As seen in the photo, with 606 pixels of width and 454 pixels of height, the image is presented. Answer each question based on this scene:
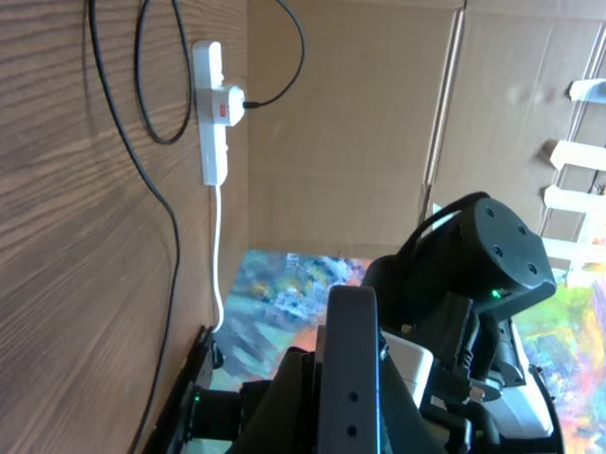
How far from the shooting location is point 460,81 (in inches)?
34.43

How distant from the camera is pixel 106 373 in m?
0.384

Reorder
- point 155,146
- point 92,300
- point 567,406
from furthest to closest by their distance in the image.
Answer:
point 567,406
point 155,146
point 92,300

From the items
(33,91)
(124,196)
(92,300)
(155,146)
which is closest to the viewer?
(33,91)

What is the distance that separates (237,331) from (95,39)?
989mm

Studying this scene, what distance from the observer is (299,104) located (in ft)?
3.000

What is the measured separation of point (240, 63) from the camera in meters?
0.824

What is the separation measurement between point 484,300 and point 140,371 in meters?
0.386

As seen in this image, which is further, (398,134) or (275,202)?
(275,202)

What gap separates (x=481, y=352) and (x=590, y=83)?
0.878m

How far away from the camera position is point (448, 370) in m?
0.156

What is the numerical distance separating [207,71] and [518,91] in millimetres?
686

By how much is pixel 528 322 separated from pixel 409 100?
716 millimetres

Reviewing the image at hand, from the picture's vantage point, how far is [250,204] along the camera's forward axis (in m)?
1.019

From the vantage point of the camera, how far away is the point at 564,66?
0.850 m

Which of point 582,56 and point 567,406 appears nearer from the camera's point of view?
point 582,56

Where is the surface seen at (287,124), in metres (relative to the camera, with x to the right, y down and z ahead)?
(-0.034, -0.233, 0.935)

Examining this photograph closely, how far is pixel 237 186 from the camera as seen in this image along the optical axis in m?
0.876

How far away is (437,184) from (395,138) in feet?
0.508

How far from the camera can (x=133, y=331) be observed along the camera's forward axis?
43.3 cm

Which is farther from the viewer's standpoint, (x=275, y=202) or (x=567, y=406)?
(x=567, y=406)

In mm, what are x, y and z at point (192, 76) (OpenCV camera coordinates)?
(-146, -200, 551)

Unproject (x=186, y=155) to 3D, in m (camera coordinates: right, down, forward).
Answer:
(-0.155, -0.095, 0.554)
